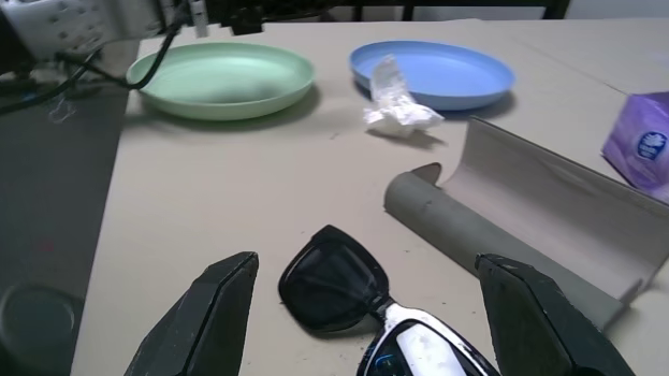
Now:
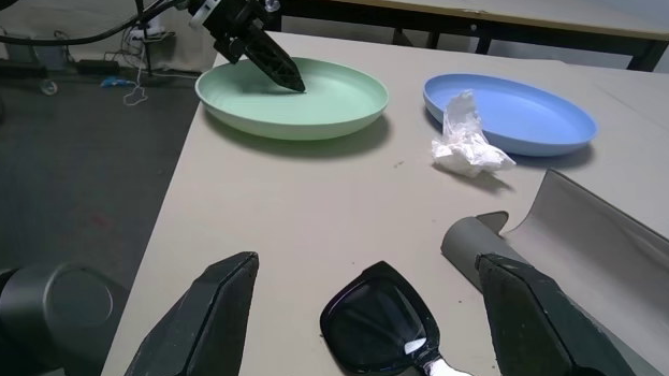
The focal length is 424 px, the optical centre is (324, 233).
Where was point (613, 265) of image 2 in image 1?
[539, 196]
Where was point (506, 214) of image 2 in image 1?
[438, 165]
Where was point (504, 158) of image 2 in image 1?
[432, 114]
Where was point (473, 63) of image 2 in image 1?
[393, 31]
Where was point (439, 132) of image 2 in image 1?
[368, 99]
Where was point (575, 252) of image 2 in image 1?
[505, 190]
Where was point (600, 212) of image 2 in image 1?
[520, 149]
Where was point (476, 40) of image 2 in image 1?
[400, 9]
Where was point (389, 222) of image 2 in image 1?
[332, 190]
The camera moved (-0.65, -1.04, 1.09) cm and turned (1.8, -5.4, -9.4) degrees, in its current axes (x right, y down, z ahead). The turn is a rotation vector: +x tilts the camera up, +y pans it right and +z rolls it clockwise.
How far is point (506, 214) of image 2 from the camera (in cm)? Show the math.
Same point in image 1: (438, 165)
Lens distortion: small
Corrected for the turn = (438, 165) rotated by (-1.8, 5.4, 9.4) degrees = (490, 200)
Parallax in x = 490 - 506 = -16 px
Pixels from centre = 490 - 324 = 166 px
Depth = (focal length × move right - pixels from centre × move ahead) / parallax = (424 × (-0.65) - 166 × 1.09) / (-16) = (-275.6 - 180.94) / (-16) = -456.54 / (-16) = 28.5 cm
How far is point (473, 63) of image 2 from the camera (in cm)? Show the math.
Same point in image 1: (393, 31)
Lens distortion: small
Corrected for the turn = (393, 31) rotated by (-1.8, 5.4, 9.4) degrees = (465, 60)
Parallax in x = 465 - 473 = -8 px, too small to triangulate
Depth by eye ≈ 66.5 cm
